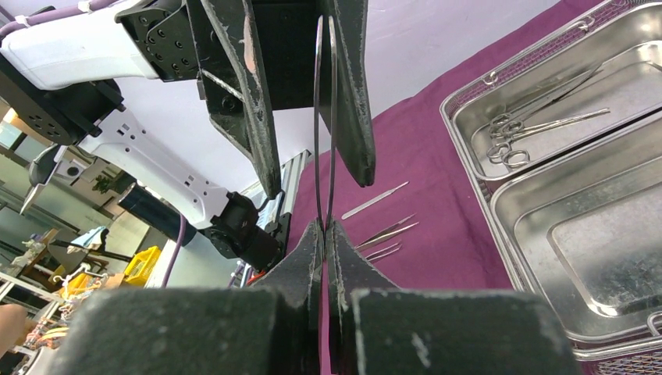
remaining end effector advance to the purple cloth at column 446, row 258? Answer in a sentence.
Looking down the gripper's axis, the fingertips are behind the purple cloth at column 446, row 258 by 9.7 centimetres.

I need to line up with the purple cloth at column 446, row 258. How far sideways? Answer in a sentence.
The arm's lateral step to align the jaws with the purple cloth at column 446, row 258 is 13.4 centimetres right.

